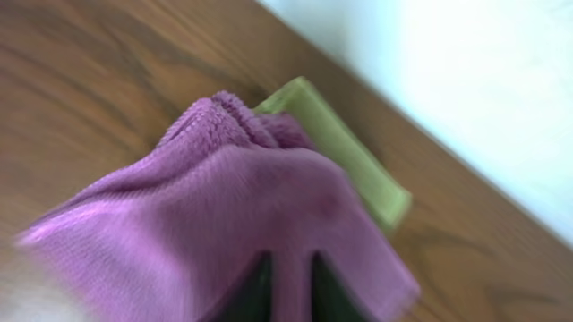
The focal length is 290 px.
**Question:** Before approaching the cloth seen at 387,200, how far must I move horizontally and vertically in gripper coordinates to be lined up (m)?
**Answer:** 0.066 to the right, then 0.037 down

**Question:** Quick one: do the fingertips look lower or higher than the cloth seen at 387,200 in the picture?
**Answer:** lower

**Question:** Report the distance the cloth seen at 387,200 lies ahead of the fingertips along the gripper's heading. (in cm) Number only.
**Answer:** 9.2

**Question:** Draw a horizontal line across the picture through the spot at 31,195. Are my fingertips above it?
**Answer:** no

